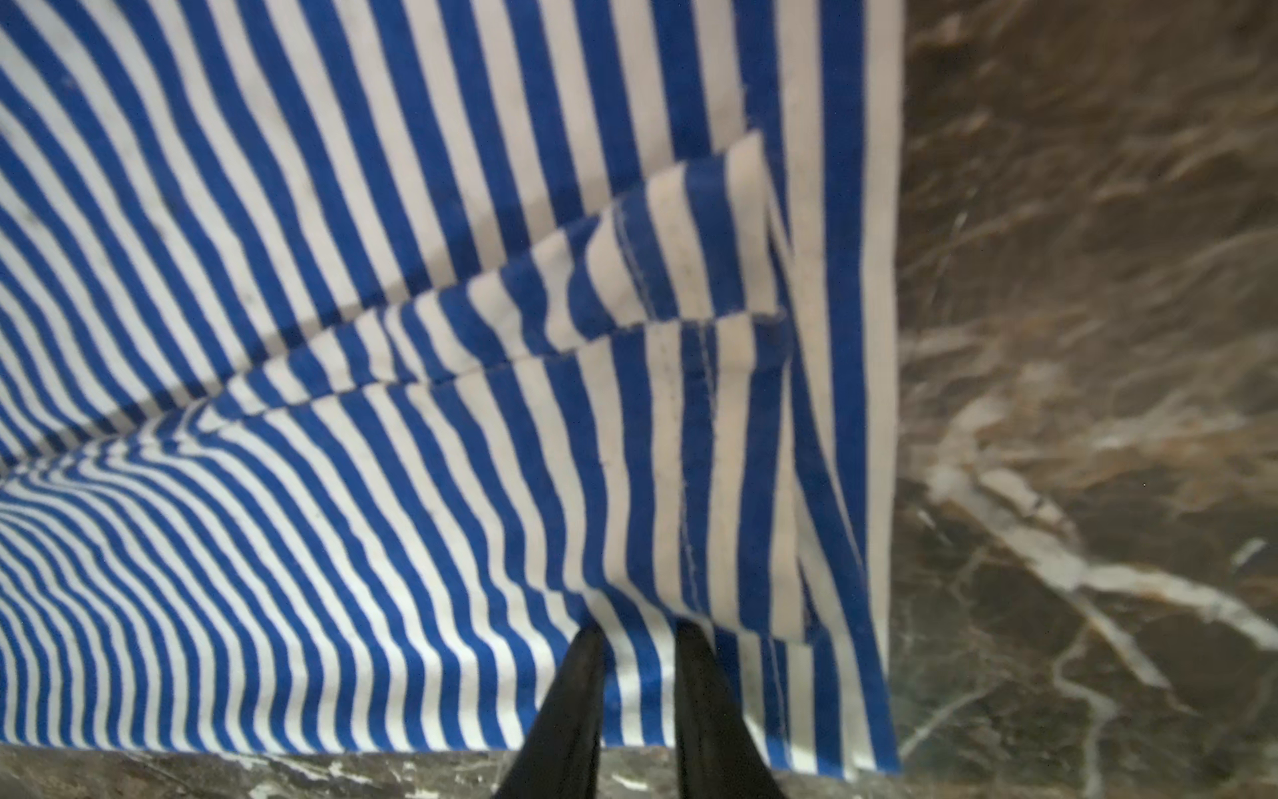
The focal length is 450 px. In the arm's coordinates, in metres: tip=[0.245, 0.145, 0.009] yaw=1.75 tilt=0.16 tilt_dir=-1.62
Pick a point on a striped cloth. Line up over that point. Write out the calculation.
Striped cloth: at (450, 359)
Going straight down, the gripper lands at: (640, 652)
Error right in the image ≈ -0.033 m
Error up in the image ≈ 0.060 m
Image right, in the arm's axes = (cos(yaw), sin(yaw)) = (cos(1.75), sin(1.75)) = (-0.178, 0.984)
Image up, in the arm's axes = (-sin(yaw), cos(yaw)) = (-0.984, -0.178)
Move = error right × image right + error up × image up = -0.033 × (-0.178, 0.984) + 0.060 × (-0.984, -0.178) = (-0.053, -0.043) m
New position = tip + move = (0.245, 0.145) + (-0.053, -0.043) = (0.192, 0.102) m
Distance to move = √((-0.053)² + (-0.043)²) = 0.068 m
Lined up already (within 0.02 m)? 0.068 ≥ 0.02, so no
